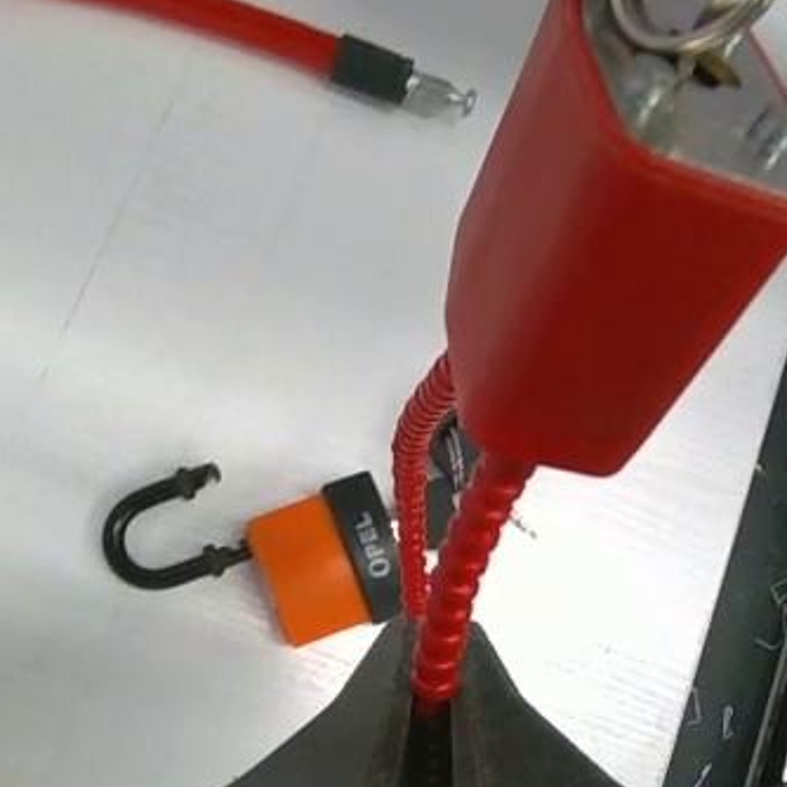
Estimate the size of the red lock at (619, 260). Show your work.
Actual size: about 3.3 cm
Endpoints: (537, 463), (700, 61)
Size in the image = sqrt((700 - 537)^2 + (463 - 61)^2) = 434 px
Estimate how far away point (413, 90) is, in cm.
31.1
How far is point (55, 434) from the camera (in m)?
0.279
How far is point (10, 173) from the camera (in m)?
0.284
